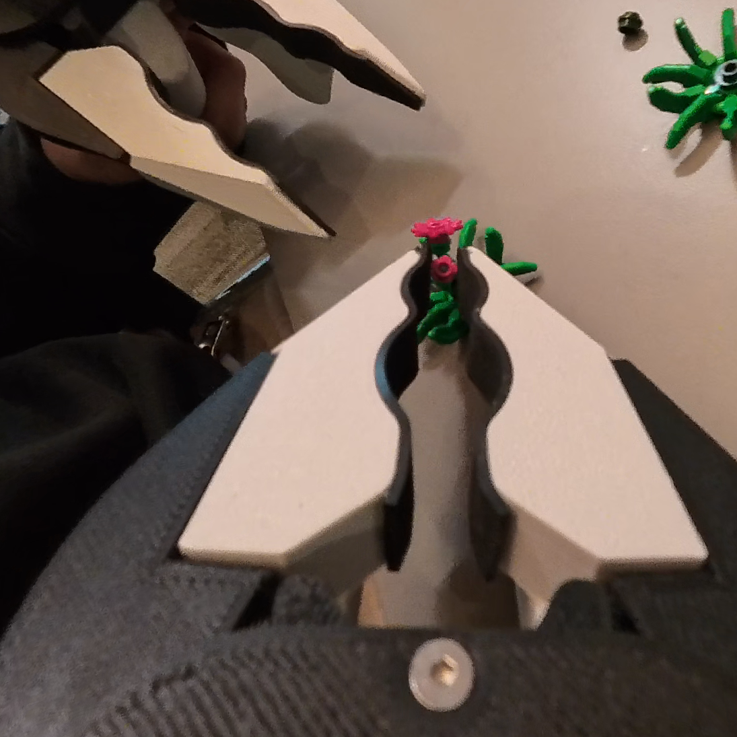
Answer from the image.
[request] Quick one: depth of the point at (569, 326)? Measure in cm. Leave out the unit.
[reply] 9.7
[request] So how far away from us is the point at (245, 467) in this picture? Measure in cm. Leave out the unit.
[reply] 8.0
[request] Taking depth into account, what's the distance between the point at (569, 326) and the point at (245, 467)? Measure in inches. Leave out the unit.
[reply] 2.4
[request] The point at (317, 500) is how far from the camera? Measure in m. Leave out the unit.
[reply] 0.074
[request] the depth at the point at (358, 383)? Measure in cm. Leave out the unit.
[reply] 9.0
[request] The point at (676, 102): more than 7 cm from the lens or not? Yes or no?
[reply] yes
